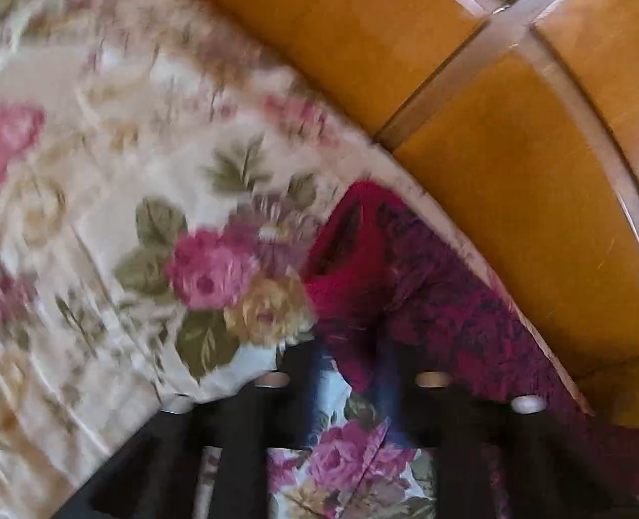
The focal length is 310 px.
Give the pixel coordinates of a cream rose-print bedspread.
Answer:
(74,160)

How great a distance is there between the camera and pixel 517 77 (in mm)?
187

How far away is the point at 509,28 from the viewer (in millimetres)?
163

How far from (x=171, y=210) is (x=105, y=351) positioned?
0.233 feet

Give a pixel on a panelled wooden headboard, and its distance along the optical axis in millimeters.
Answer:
[555,160], 209 millimeters

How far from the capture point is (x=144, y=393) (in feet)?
0.336

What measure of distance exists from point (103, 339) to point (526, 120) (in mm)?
319

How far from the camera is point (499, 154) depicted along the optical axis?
23.8 centimetres

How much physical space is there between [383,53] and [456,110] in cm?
8.5

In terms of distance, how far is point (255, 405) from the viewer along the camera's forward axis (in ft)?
0.224

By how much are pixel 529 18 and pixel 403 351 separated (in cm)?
26.0

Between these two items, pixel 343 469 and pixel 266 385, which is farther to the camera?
pixel 343 469

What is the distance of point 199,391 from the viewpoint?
0.112 meters

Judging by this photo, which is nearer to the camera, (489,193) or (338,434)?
(338,434)

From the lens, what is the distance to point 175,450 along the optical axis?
0.180 feet

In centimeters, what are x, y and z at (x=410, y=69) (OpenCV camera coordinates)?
(7.8, -17.0, 23.4)

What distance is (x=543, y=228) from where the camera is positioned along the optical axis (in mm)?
255

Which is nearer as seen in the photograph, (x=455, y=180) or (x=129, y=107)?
(x=129, y=107)

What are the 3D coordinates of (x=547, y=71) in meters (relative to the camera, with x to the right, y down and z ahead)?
(0.178, -0.151, 0.167)
